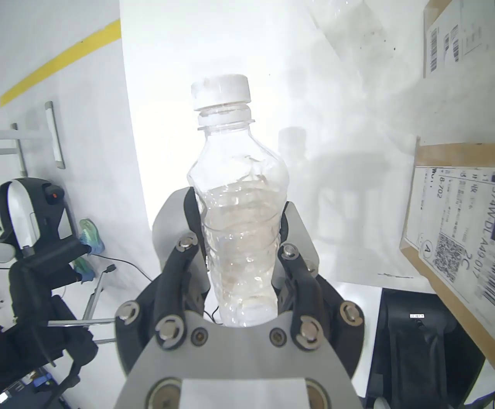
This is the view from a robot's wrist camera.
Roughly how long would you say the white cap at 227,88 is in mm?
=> 31 millimetres
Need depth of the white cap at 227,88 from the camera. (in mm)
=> 92 millimetres
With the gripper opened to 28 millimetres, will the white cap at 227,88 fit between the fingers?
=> yep
